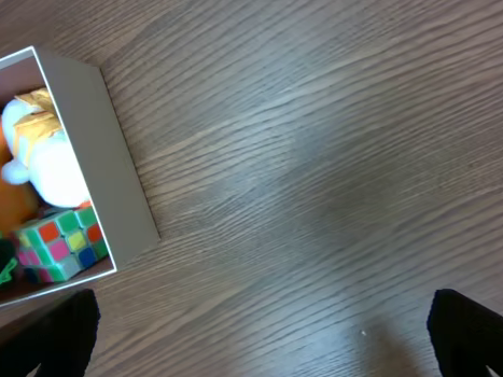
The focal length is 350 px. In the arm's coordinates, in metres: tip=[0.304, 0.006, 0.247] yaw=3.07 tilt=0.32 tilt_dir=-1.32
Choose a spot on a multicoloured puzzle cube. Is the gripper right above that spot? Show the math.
Multicoloured puzzle cube: pixel (63, 246)
Where the gripper would land: (285, 183)
Error right in the picture ~ -0.202 m
Error up in the picture ~ -0.056 m
Picture right, in the arm's axes = (cos(yaw), sin(yaw)) = (cos(3.07), sin(3.07)) = (-0.997, 0.072)
Picture up, in the arm's axes = (-sin(yaw), cos(yaw)) = (-0.072, -0.997)
Move = error right * picture right + error up * picture up = -0.202 * (-0.997, 0.072) + (-0.056) * (-0.072, -0.997) = (0.205, 0.041) m
New position = tip + move = (0.304, 0.006) + (0.205, 0.041) = (0.509, 0.047) m
Length of the move = sqrt(0.205**2 + 0.041**2) = 0.209 m
Lined up (within 0.02 m)? 0.209 >= 0.02, so no
